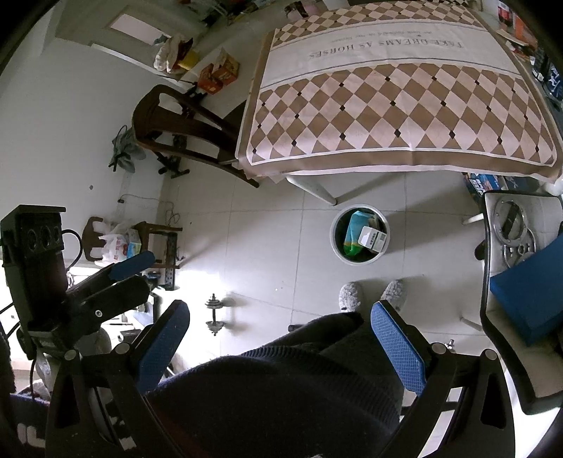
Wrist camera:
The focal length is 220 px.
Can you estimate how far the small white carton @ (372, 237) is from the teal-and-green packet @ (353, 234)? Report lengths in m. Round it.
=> Roughly 0.10 metres.
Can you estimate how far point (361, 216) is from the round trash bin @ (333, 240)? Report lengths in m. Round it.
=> Roughly 0.15 metres.
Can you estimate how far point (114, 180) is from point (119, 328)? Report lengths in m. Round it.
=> Roughly 2.14 metres.
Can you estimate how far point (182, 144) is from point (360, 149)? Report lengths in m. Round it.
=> Roughly 2.33 metres.
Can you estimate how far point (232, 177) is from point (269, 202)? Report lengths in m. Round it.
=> Roughly 0.45 metres.
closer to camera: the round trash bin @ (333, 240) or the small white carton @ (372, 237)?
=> The small white carton.
